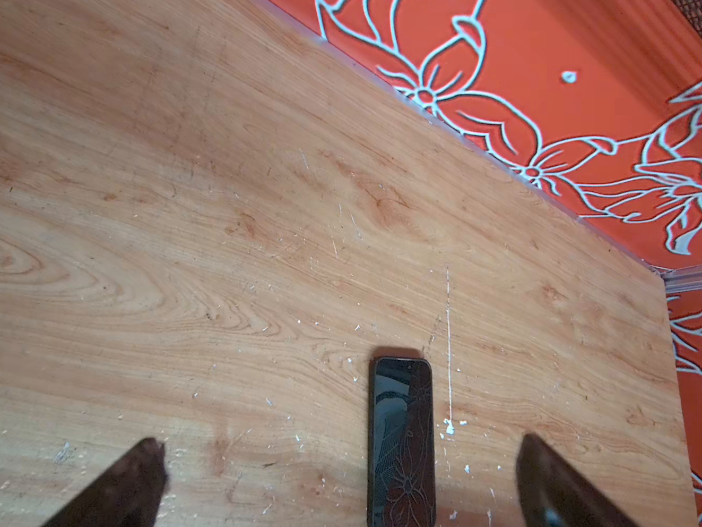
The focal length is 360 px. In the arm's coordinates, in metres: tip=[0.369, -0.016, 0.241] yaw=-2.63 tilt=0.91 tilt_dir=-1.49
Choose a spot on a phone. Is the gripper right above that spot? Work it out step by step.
Phone: at (402, 455)
Where the gripper would land: (196, 408)
Gap right in the image: about 0.193 m
Gap up in the image: about -0.043 m
Image right, in the arm's axes = (cos(yaw), sin(yaw)) = (cos(-2.63), sin(-2.63)) = (-0.872, -0.490)
Image up, in the arm's axes = (-sin(yaw), cos(yaw)) = (0.490, -0.872)
Move = gap right * image right + gap up * image up = 0.193 * (-0.872, -0.490) + (-0.043) * (0.490, -0.872) = (-0.189, -0.057) m
New position = tip + move = (0.369, -0.016) + (-0.189, -0.057) = (0.180, -0.073) m
Distance to move = sqrt((-0.189)^2 + (-0.057)^2) = 0.197 m
Lined up (within 0.02 m)? 0.197 >= 0.02, so no
